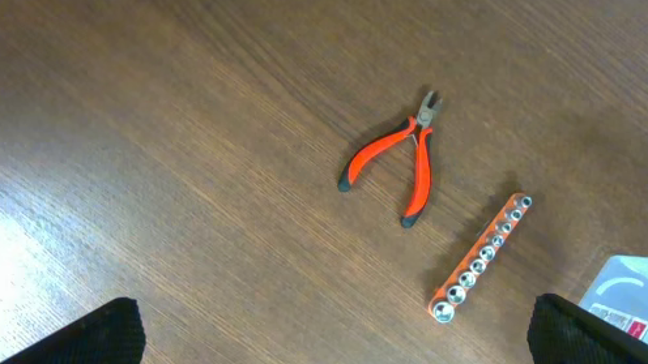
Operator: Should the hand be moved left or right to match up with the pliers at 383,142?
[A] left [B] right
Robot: B
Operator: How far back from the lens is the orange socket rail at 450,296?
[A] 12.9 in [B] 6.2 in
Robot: A
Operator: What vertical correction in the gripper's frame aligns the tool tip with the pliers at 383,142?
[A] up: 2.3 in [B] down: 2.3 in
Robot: B
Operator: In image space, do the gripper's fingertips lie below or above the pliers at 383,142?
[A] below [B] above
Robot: A
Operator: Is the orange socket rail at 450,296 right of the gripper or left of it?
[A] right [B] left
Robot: A
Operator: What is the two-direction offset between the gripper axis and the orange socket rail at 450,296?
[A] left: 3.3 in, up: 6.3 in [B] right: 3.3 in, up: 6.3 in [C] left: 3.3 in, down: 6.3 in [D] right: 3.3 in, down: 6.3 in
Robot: D
